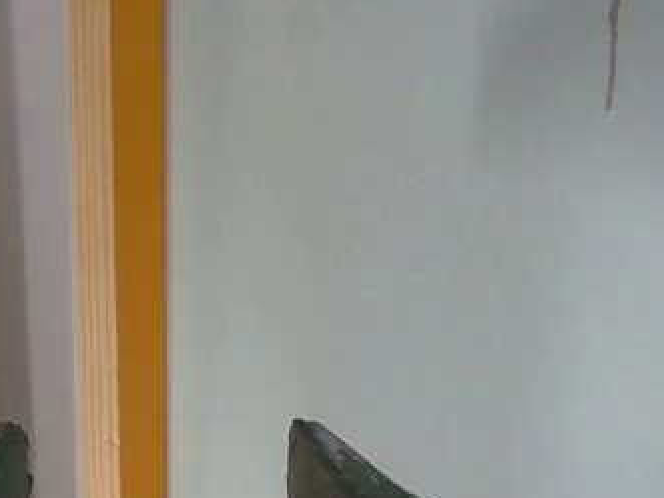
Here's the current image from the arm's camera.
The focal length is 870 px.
the spot at 223,133 distance from viewpoint ... 20.6 centimeters
the spot at 289,396 distance from lens ... 20.7 centimeters
deeper object, the spot at 426,13 vs the spot at 91,55 ... the spot at 91,55
camera depth of the spot at 103,73 ... 20.7 centimeters
the spot at 253,280 z distance from camera ... 20.8 centimeters
depth at the spot at 257,153 ... 20.2 centimeters
